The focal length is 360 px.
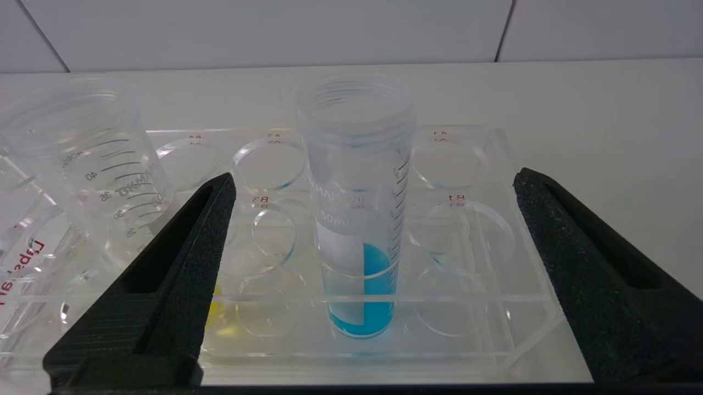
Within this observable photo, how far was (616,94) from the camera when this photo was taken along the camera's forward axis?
278mm

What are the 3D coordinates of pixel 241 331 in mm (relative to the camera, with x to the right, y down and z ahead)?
(-51, 66, 170)

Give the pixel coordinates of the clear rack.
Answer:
[494, 307]

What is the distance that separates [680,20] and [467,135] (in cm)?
21.4

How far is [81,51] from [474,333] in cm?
38.8

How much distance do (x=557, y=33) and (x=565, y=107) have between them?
0.253ft

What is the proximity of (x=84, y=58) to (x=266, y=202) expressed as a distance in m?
0.251

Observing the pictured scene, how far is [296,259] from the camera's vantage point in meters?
0.194

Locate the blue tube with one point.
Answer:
(360, 231)

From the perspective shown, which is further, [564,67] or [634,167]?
[564,67]

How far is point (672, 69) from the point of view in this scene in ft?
0.974

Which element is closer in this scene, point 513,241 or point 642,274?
point 642,274

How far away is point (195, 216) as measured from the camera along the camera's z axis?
0.096m

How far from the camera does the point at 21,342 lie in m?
0.171

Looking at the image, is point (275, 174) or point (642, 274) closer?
point (642, 274)

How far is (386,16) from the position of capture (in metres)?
0.290

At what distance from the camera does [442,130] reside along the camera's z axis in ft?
0.849

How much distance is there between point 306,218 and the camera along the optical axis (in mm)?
214

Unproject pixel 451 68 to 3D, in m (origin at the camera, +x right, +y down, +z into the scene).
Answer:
(0.090, -0.109, 0.307)
